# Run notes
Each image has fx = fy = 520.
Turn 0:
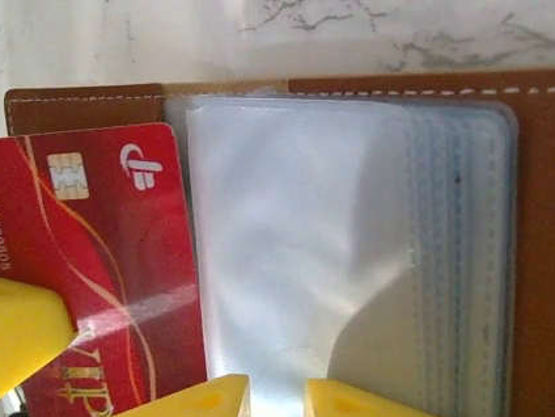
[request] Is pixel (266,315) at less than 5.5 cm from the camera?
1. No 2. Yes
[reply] 1
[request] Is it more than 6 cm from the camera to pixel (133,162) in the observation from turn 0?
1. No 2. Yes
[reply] 2
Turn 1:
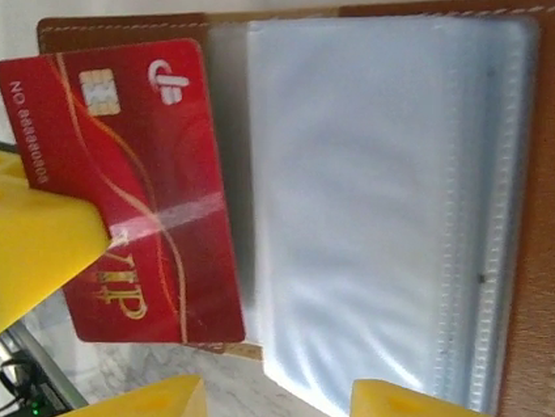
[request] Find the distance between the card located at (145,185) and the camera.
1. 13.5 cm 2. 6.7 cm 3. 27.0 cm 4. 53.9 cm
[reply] 1
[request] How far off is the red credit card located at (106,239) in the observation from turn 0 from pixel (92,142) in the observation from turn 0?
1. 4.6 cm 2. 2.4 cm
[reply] 2
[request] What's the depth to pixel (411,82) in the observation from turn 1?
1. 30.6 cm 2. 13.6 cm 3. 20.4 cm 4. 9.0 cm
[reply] 4
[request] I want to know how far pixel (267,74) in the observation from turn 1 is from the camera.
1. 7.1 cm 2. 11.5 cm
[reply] 2
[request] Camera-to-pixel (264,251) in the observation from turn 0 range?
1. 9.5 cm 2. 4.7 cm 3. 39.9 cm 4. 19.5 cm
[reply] 1
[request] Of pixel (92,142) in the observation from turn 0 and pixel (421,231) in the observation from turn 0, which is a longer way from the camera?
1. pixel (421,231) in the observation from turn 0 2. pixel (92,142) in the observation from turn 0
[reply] 2
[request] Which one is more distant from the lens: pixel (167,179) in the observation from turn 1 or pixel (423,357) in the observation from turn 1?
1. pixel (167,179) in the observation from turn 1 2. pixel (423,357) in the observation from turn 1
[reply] 1
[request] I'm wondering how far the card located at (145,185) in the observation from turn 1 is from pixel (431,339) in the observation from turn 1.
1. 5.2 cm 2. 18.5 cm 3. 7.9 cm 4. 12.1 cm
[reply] 3
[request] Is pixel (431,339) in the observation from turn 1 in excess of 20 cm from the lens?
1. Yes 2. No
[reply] 2
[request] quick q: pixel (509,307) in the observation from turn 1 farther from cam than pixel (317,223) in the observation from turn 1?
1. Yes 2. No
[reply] 2
